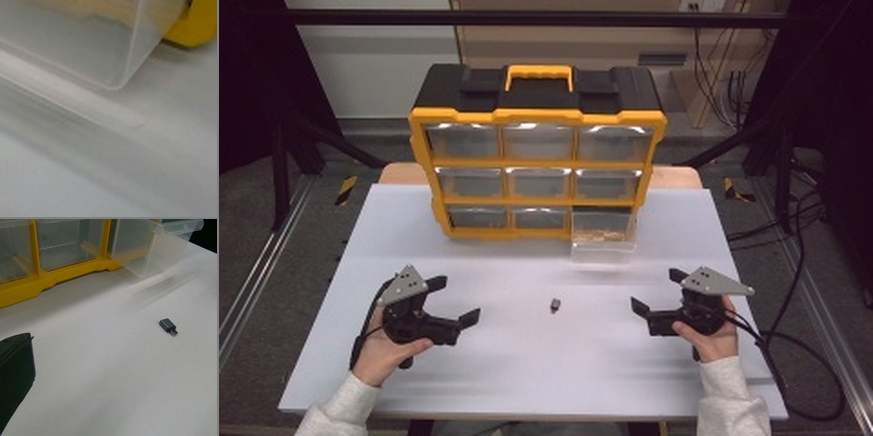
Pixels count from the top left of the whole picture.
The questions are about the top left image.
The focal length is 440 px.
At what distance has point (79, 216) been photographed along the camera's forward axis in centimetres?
18.4

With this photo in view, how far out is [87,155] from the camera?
20.6cm

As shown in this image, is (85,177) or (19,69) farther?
(19,69)

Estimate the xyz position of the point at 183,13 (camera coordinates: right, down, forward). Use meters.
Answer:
(0.039, -0.051, 0.248)

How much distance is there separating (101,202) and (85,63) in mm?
61

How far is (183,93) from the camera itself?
24.2 centimetres

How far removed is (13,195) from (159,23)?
0.10 metres

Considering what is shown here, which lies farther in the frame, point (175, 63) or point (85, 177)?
point (175, 63)

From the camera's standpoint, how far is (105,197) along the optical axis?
19.2 centimetres

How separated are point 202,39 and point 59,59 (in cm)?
8.4

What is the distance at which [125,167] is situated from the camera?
8.03 inches

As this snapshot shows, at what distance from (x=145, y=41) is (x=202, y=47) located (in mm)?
76

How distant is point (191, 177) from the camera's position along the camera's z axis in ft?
0.67

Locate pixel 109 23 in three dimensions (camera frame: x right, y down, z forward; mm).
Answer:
(0, -35, 184)

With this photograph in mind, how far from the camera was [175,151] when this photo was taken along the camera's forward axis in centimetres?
21.4

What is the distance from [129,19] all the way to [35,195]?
0.272 feet

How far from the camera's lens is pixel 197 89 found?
0.24m

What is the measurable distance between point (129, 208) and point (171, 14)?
0.10 m

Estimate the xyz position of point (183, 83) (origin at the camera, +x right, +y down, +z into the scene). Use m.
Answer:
(0.038, -0.014, 0.248)

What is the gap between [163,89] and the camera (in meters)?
0.24
